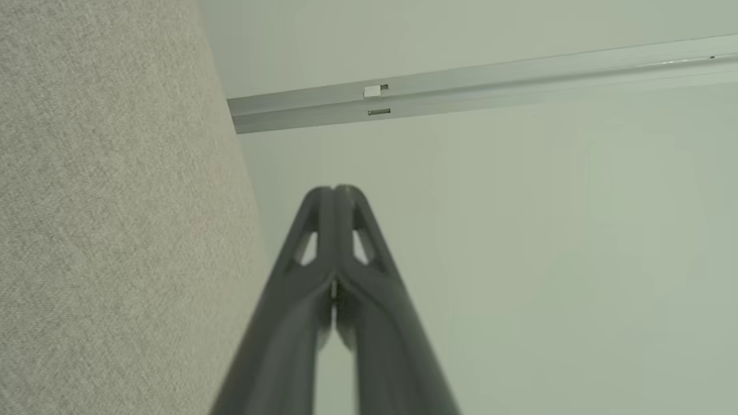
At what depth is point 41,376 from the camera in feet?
0.554

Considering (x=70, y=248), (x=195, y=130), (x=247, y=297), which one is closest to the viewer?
(x=70, y=248)

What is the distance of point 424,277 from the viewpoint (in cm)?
90.2

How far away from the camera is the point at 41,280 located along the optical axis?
0.171 metres

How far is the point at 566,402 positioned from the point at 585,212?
482mm

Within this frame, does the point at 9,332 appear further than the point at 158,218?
No

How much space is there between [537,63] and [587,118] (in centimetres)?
12.2

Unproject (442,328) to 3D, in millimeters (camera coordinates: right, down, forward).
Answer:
(137, 231, 972)

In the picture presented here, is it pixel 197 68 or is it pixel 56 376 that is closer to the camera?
pixel 56 376

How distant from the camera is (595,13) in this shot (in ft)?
2.058

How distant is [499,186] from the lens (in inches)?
31.14

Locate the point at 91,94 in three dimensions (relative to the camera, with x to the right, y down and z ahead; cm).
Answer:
(-12.4, -5.0, 20.6)

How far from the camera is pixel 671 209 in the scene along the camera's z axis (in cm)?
81.5

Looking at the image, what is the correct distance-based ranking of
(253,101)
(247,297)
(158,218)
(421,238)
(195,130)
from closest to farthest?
(158,218) < (195,130) < (247,297) < (253,101) < (421,238)

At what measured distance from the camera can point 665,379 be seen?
3.422 ft

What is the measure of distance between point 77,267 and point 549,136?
67.9 centimetres

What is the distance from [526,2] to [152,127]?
521 millimetres

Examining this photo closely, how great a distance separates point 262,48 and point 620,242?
0.649 meters

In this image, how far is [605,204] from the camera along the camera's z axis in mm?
808

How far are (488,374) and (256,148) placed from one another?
65.7cm

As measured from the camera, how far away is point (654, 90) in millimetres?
699

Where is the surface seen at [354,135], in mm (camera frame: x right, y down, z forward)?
(-23, -107, 745)

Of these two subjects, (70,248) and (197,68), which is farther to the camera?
(197,68)
